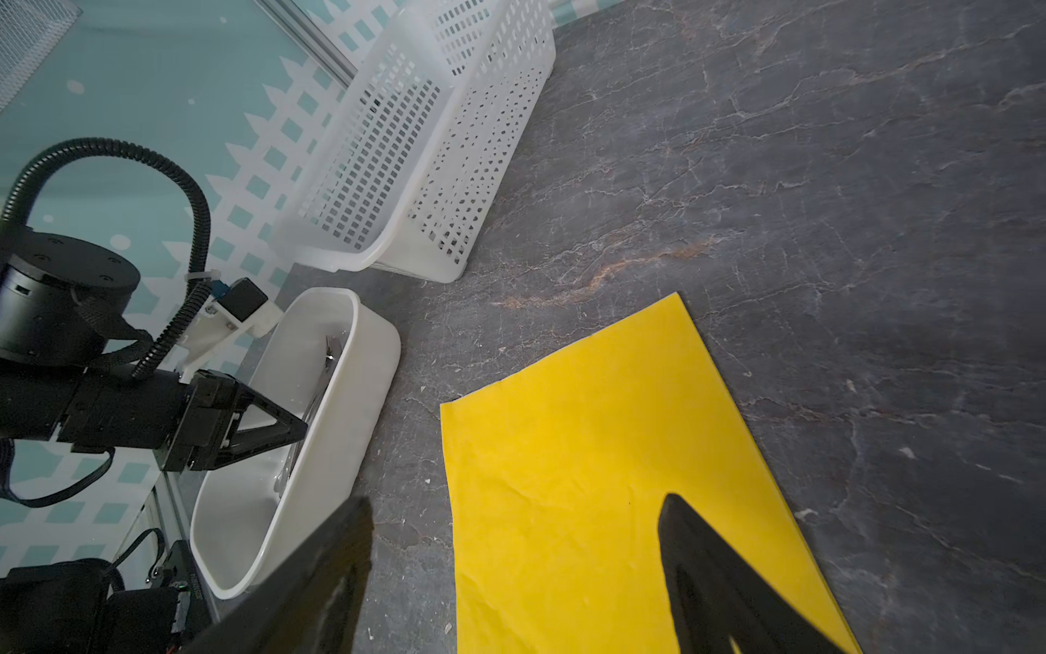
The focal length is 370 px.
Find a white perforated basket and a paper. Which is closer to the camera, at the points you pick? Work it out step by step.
White perforated basket: pixel (426, 189), depth ≈ 28.6 cm
Paper: pixel (615, 425), depth ≈ 22.3 cm
Comparison: 22.3 < 28.6
Closer to the camera: paper
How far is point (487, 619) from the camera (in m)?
0.221
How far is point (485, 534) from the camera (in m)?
0.244
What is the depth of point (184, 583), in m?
0.416
